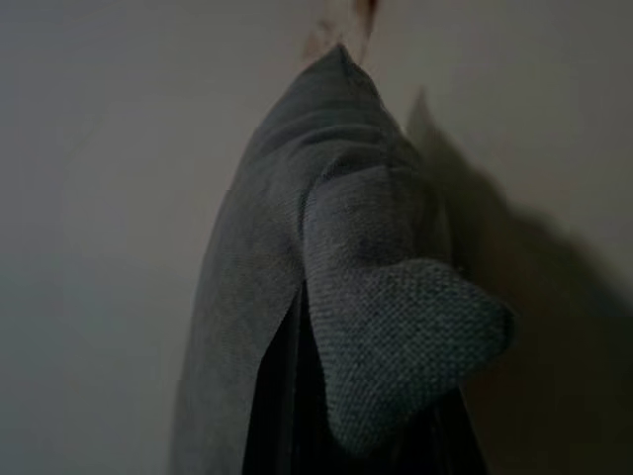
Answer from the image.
Query: pixel (553, 215) vs pixel (373, 226), which is further away
Result: pixel (553, 215)
Query: pixel (349, 420) vs pixel (372, 167), which is further away
Result: pixel (372, 167)
Query: pixel (370, 369) vs pixel (240, 307), which is further away
Result: pixel (240, 307)
Query: In the actual world, pixel (240, 307) is how far from pixel (370, 369)? Answer in cm.
Result: 7.2
Query: depth from camera for pixel (602, 135)
Answer in cm.
Result: 12.8
